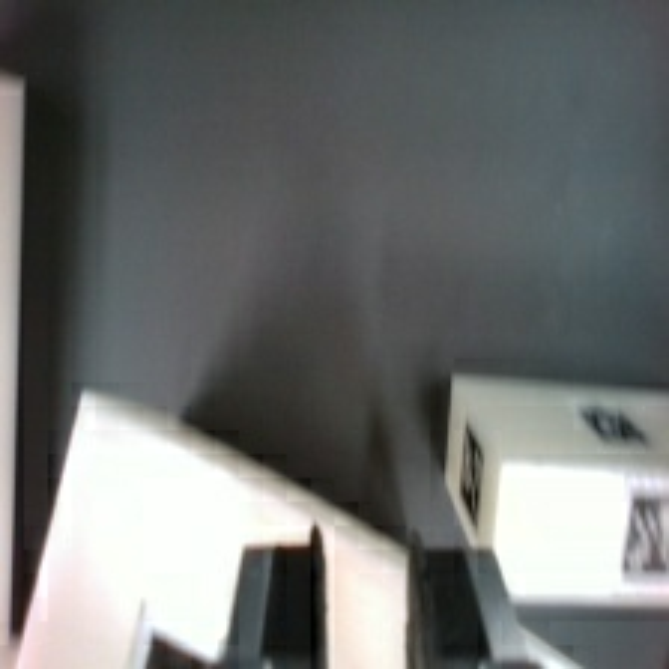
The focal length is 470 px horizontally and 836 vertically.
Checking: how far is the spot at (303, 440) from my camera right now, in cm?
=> 22.3 cm.
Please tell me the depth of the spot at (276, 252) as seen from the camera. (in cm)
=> 21.0 cm.
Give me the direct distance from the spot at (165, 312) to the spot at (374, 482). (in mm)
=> 107 mm.
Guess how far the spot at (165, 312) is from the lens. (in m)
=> 0.211 m.
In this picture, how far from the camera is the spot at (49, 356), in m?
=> 0.210 m.
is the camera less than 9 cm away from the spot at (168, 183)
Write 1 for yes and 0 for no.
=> 0
